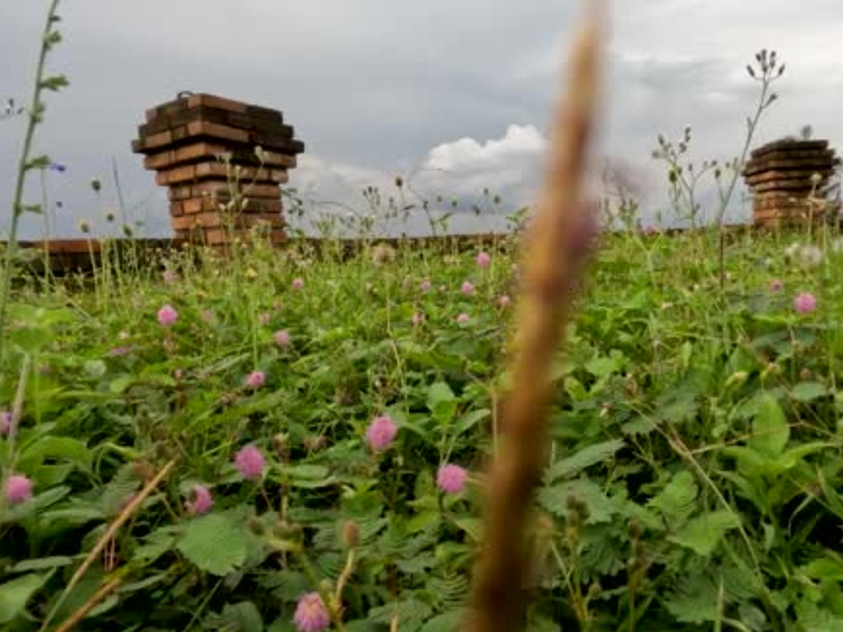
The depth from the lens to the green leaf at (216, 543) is 18 in.
